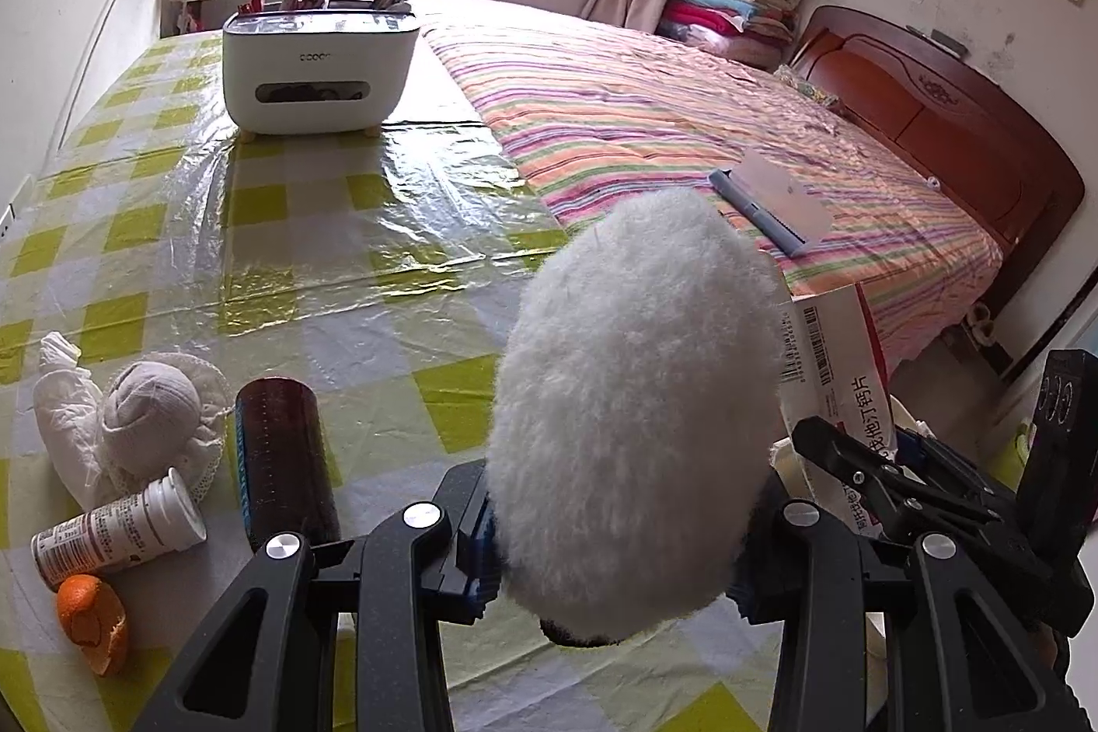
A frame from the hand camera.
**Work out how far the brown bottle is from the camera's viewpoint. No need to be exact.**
roughly 15 centimetres

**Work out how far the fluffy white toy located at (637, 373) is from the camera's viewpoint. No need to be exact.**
roughly 8 centimetres

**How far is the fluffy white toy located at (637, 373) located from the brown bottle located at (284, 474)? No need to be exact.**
roughly 16 centimetres

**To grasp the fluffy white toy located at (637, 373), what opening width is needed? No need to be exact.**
roughly 5 centimetres

